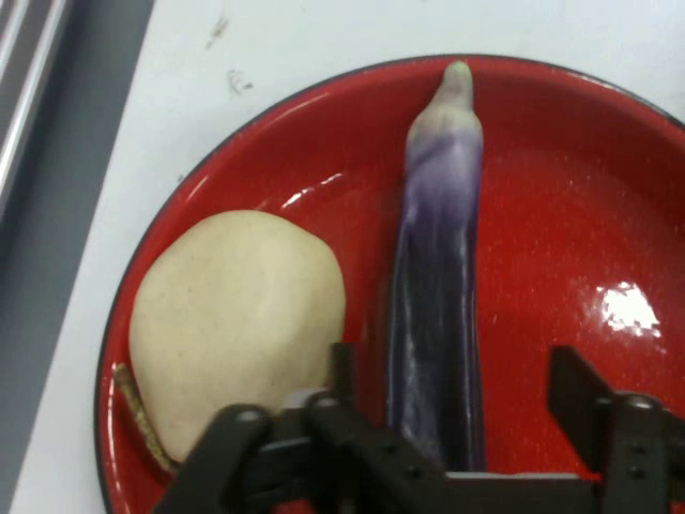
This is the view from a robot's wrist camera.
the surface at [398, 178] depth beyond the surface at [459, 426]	7.4 centimetres
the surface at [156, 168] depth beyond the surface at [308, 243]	8.2 centimetres
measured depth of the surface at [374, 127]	26.8 centimetres
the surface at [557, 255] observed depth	25.2 centimetres
